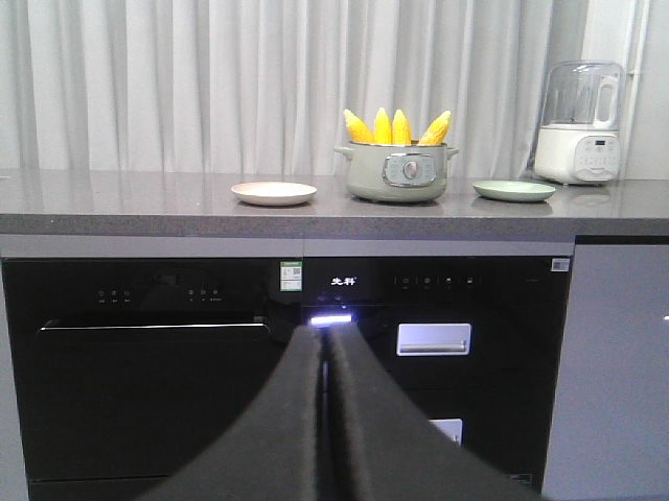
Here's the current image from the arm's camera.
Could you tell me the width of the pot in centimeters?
12
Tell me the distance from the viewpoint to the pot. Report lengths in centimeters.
113
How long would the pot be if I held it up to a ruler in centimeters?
23
